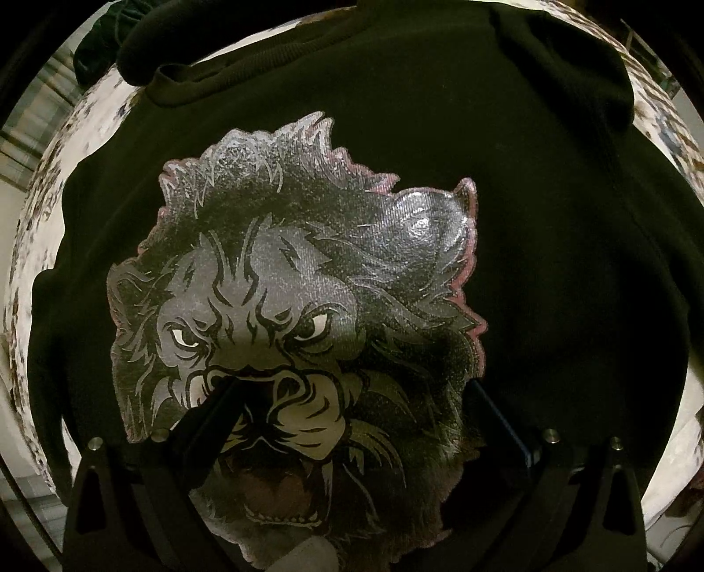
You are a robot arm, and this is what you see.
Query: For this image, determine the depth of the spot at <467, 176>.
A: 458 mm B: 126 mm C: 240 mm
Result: B
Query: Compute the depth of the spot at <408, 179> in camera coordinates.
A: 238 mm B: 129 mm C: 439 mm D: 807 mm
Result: B
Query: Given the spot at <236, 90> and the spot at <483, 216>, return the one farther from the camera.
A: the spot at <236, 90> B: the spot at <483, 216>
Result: A
